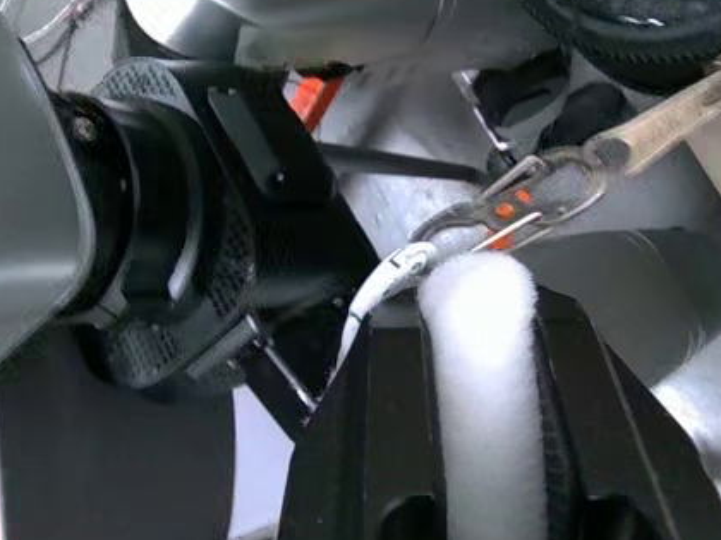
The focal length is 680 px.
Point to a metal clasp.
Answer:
[543,187]

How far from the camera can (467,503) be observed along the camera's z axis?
7.0 centimetres

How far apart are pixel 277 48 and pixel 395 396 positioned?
276 mm

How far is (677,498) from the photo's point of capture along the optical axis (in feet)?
0.197

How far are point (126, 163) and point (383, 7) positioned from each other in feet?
0.734

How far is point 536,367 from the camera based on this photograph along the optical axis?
77 mm

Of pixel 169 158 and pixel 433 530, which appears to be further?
pixel 169 158

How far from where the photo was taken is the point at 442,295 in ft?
0.276

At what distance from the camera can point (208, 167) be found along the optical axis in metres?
0.170

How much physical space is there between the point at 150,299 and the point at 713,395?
76.7 centimetres

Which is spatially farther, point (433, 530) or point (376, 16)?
point (376, 16)

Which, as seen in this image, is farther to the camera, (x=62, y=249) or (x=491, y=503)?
(x=62, y=249)

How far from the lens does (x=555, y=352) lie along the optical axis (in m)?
0.076

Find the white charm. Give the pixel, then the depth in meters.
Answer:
[490,420], 0.074 meters

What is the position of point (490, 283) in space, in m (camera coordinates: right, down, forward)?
(0.016, 0.002, 0.084)

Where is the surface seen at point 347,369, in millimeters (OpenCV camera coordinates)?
(-1, 11, 78)

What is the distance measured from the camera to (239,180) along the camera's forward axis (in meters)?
0.169

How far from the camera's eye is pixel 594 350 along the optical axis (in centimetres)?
7.7
